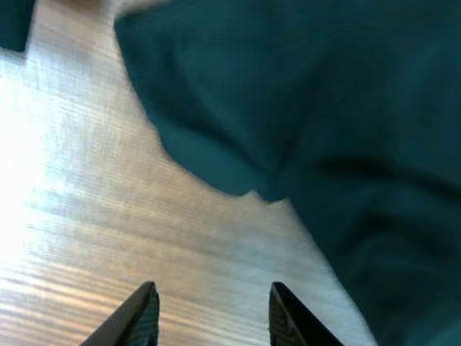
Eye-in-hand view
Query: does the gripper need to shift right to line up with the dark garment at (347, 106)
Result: Yep.
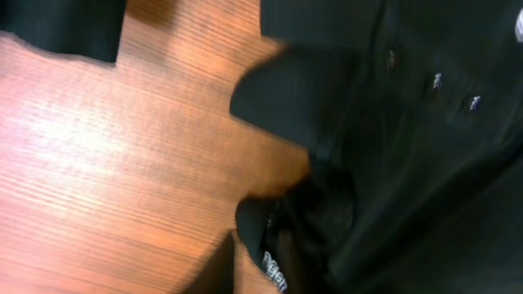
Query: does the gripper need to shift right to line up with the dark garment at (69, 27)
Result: Nope.
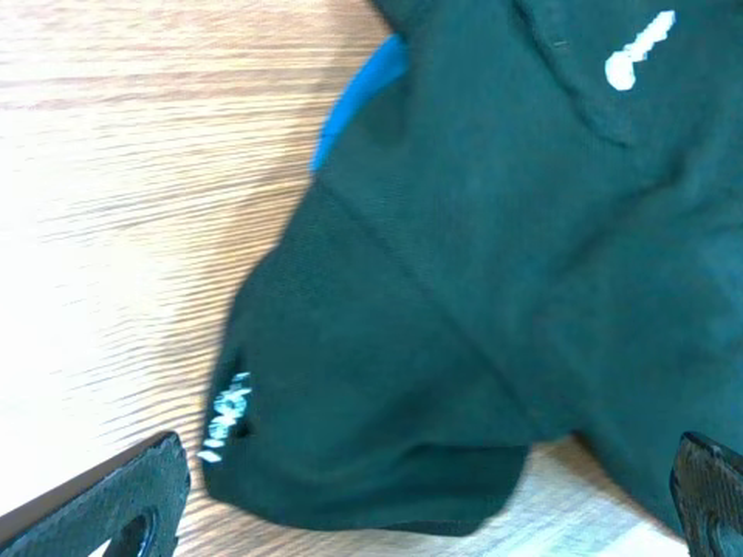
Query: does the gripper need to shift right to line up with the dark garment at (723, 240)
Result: Yep.
